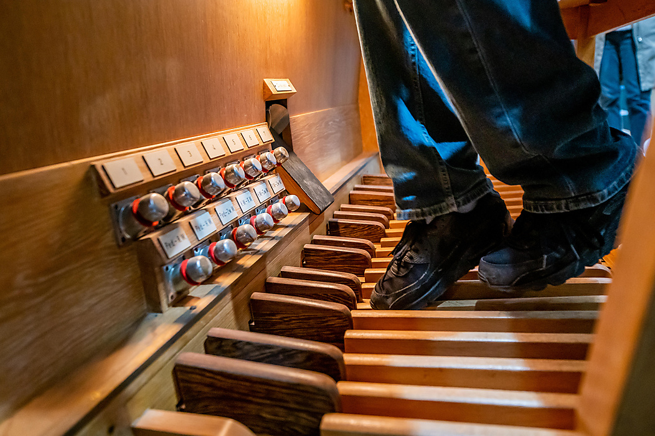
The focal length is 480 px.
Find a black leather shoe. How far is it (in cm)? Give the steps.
Position in the image: (553, 246)
Opposite edges: (480, 279), (619, 215)
Size in the image = sqrt((619 - 480)**2 + (279 - 215)**2) = 153 px
Physical size ~ 26.0 cm
Distance = focal length * physical size / size in the image = 480 * 26.0 / 153 = 81.6 cm
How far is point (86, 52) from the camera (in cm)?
64.3
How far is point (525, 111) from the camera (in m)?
0.74
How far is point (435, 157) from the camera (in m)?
0.91
